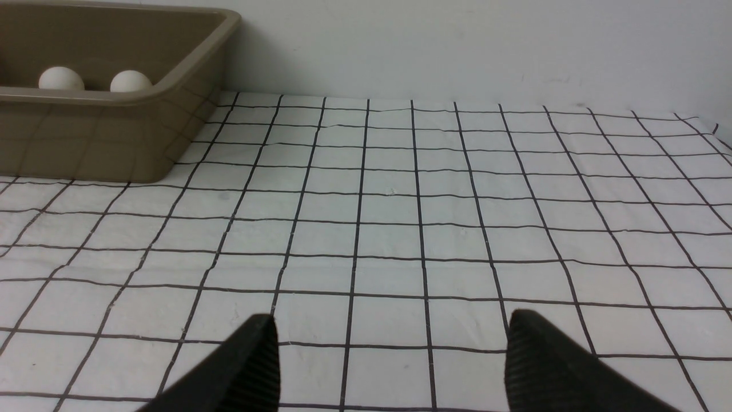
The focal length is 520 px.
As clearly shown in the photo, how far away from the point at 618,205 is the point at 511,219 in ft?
0.306

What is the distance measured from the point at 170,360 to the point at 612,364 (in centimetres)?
24.7

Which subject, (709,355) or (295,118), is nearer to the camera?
(709,355)

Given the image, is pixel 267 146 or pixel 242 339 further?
pixel 267 146

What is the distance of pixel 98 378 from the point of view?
0.278m

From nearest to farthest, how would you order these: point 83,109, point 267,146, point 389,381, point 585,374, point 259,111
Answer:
1. point 585,374
2. point 389,381
3. point 83,109
4. point 267,146
5. point 259,111

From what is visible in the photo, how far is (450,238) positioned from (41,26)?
1.534 feet

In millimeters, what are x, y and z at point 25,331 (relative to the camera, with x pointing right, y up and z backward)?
(-204, -67, -301)

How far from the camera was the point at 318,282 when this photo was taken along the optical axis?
343 millimetres

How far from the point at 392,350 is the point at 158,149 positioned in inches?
10.17

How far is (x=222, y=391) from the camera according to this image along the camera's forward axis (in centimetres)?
8.2

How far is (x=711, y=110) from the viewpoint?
0.573m

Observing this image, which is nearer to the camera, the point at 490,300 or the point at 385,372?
the point at 385,372

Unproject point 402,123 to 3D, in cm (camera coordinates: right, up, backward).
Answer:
(2.6, 9.6, -54.0)

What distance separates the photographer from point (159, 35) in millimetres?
531

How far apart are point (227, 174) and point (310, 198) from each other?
8.3cm

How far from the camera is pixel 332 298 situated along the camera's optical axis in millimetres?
330

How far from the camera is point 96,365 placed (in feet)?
0.933

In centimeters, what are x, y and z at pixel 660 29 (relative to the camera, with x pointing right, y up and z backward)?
(28.6, 18.8, -52.6)

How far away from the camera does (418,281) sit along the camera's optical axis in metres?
0.345

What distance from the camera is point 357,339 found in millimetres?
304

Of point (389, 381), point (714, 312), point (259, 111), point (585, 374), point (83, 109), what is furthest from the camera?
point (259, 111)

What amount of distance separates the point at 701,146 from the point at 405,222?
32.1 centimetres
